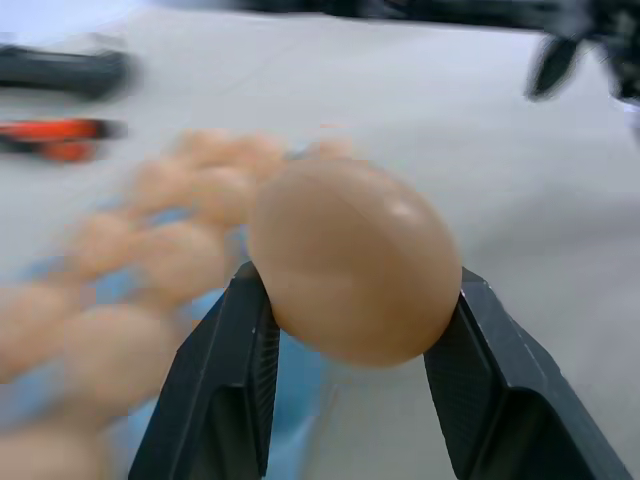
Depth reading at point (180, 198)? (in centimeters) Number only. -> 23.3
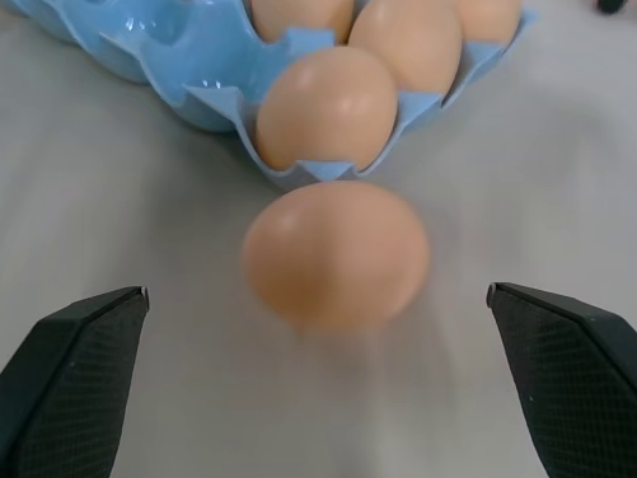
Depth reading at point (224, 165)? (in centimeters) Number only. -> 19.5
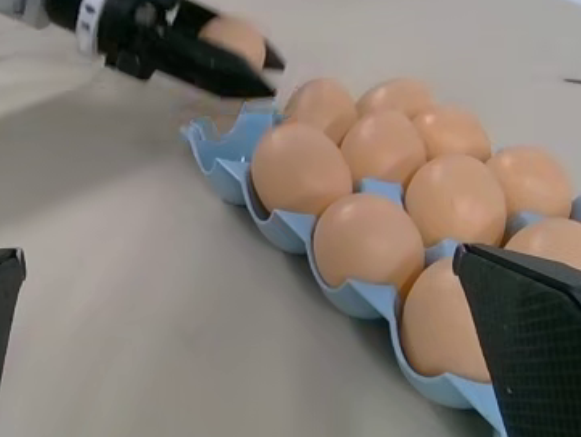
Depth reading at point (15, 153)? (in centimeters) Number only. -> 33.0
